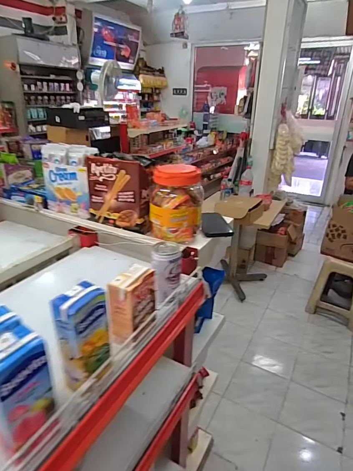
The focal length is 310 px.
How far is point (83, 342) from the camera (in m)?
0.352
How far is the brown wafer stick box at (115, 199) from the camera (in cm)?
81.7
